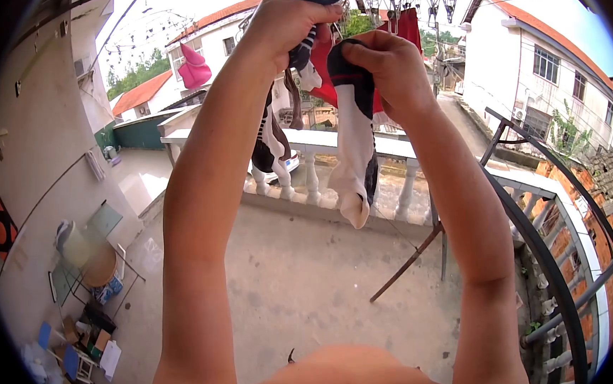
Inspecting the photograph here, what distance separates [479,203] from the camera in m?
0.172

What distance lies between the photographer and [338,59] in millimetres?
206

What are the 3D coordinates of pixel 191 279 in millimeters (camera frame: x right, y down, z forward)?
(-116, 87, 185)

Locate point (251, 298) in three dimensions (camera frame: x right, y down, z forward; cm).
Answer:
(-41.0, 78.0, 144.1)

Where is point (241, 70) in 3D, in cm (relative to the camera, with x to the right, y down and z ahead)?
(-5.4, -9.9, 15.3)

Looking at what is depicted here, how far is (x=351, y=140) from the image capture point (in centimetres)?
24.2

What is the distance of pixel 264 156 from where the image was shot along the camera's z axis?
36.8 cm

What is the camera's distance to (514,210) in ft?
0.914

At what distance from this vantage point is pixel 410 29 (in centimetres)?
32.0

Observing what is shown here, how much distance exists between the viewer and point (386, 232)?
1.739 m

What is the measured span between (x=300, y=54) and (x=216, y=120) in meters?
0.104

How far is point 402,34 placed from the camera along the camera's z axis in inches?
12.59

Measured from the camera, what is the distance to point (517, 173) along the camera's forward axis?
107.5cm
